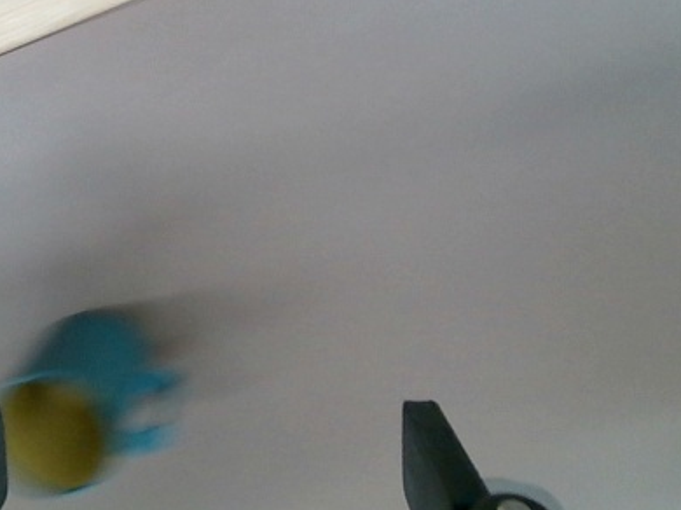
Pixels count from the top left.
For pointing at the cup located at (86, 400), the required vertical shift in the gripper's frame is down.
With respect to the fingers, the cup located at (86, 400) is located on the left.
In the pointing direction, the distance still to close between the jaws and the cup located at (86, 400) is 0.238 meters.
